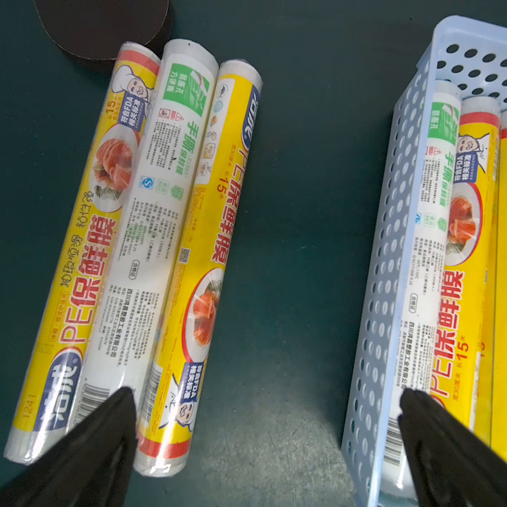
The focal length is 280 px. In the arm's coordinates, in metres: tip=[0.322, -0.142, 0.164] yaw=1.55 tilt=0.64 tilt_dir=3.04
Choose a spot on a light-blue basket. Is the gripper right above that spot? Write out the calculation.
Light-blue basket: at (486, 57)
Where the gripper would land: (262, 341)
Offset right in the picture ≈ 0.172 m
Offset up in the picture ≈ 0.209 m
Picture right, in the arm's axes = (cos(yaw), sin(yaw)) = (cos(1.55), sin(1.55)) = (0.021, 1.000)
Picture up, in the arm's axes = (-sin(yaw), cos(yaw)) = (-1.000, 0.021)
Move = offset right × picture right + offset up × picture up = 0.172 × (0.021, 1.000) + 0.209 × (-1.000, 0.021) = (-0.205, 0.176) m
New position = tip + move = (0.322, -0.142) + (-0.205, 0.176) = (0.117, 0.034) m
Distance to move = √((-0.205)² + 0.176²) = 0.270 m
Lined up (within 0.02 m)? 0.270 ≥ 0.02, so no
